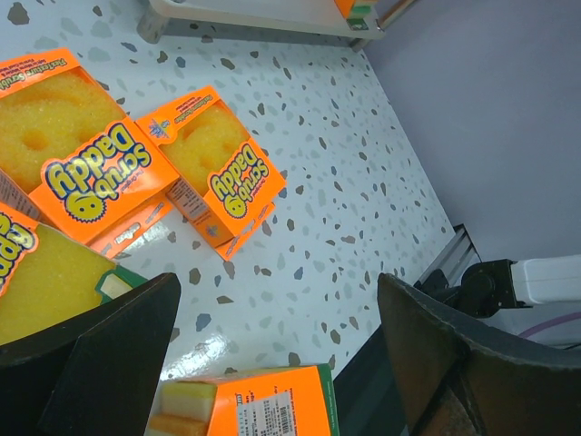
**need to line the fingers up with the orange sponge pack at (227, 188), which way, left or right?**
Left

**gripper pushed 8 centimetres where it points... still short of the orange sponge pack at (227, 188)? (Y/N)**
Y

